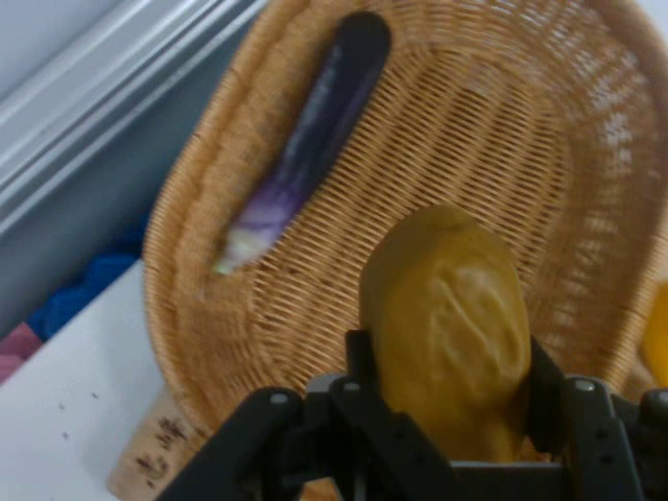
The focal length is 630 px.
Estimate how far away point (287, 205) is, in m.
0.407
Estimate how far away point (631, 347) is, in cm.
32.6
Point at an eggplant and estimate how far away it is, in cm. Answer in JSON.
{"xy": [307, 136], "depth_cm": 41.2}
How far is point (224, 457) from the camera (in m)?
0.109
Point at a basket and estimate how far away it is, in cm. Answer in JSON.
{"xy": [522, 136], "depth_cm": 43.2}
